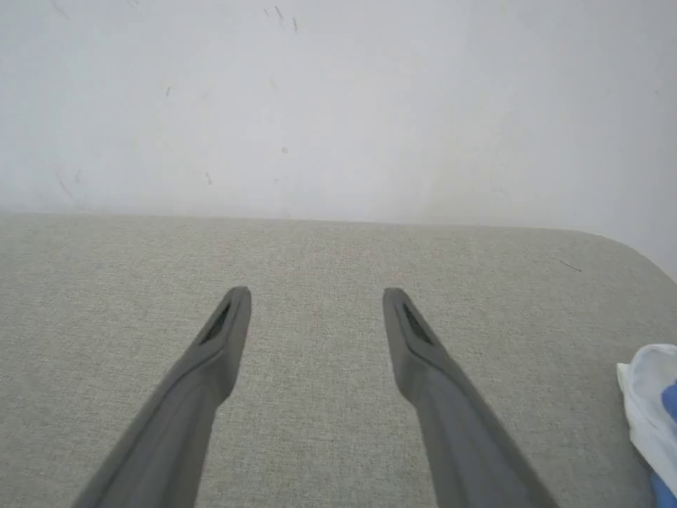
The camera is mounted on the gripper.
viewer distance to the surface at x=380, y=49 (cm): 42
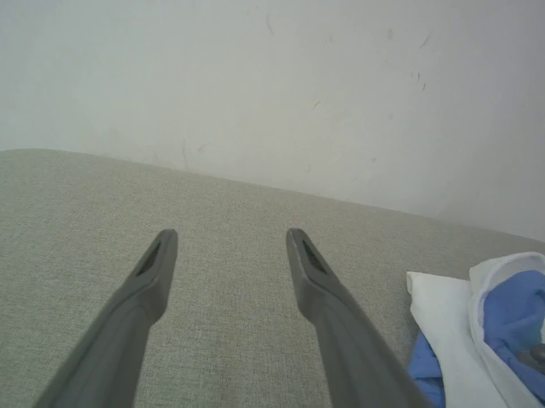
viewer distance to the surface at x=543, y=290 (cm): 21
